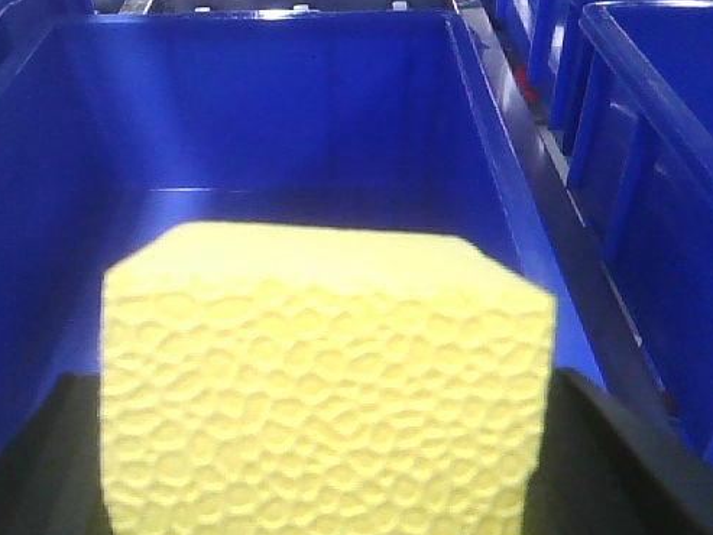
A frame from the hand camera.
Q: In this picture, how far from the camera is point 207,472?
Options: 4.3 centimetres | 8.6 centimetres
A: 8.6 centimetres
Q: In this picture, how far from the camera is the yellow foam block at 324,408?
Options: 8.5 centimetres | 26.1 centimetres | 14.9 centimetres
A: 8.5 centimetres
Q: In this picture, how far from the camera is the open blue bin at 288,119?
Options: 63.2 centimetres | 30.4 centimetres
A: 63.2 centimetres
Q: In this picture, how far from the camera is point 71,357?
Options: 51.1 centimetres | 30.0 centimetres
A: 51.1 centimetres
